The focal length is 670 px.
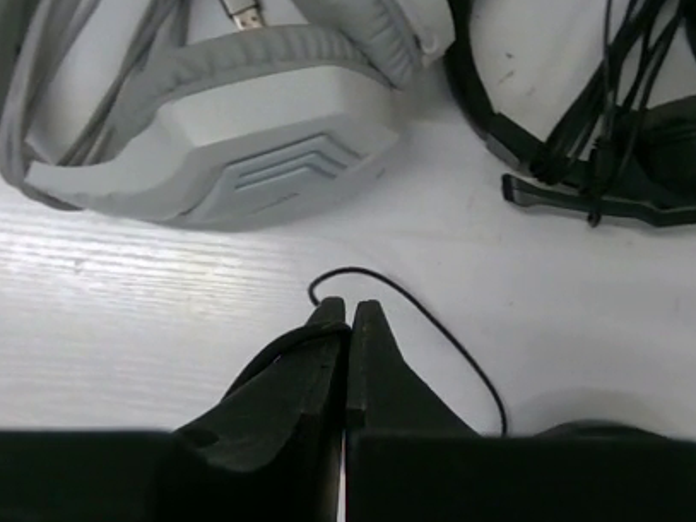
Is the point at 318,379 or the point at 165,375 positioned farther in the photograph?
the point at 165,375

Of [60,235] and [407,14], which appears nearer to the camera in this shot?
[407,14]

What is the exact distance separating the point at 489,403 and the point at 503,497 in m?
0.304

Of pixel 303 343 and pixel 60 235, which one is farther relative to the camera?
pixel 60 235

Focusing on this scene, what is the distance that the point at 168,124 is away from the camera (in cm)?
24.2

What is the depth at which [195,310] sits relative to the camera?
328mm

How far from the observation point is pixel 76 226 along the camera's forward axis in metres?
0.331

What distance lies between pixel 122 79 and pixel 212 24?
5.2cm

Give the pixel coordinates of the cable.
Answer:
(438,326)

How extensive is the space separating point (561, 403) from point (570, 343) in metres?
0.029

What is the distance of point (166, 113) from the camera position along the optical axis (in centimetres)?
24.1

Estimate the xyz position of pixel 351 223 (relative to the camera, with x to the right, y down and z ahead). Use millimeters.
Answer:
(2, -19, 330)

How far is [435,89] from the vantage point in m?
0.333

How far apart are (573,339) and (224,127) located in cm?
19.7

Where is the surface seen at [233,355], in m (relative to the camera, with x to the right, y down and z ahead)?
(-0.054, 0.045, 0.327)

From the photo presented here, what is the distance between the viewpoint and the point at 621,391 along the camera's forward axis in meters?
0.324

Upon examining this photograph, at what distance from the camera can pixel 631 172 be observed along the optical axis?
28.7 centimetres

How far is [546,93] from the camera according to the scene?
1.090 feet
